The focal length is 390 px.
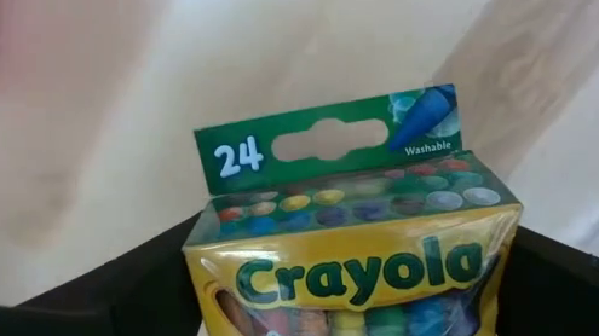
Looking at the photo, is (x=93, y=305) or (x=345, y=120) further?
(x=345, y=120)

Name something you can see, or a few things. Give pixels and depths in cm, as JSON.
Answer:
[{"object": "yellow-green crayon box", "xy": [352, 264], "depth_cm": 7.9}]

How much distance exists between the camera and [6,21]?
0.13 metres

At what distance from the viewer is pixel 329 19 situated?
5.00 inches

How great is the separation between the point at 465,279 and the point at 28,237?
15.9 cm

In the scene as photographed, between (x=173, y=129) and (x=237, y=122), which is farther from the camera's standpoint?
(x=173, y=129)

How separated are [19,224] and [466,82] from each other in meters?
0.17

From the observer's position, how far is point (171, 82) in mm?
134

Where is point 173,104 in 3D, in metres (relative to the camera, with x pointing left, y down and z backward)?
(0.044, -0.022, -0.136)

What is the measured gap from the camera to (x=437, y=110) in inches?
4.13

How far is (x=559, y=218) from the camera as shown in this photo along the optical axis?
15.1 centimetres

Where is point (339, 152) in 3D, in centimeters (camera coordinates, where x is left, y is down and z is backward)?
(-1.1, -0.4, -10.5)

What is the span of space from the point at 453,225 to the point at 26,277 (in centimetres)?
16.7

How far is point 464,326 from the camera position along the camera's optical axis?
0.08 meters

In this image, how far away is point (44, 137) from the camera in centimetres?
14.0

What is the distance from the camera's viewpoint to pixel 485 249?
79mm
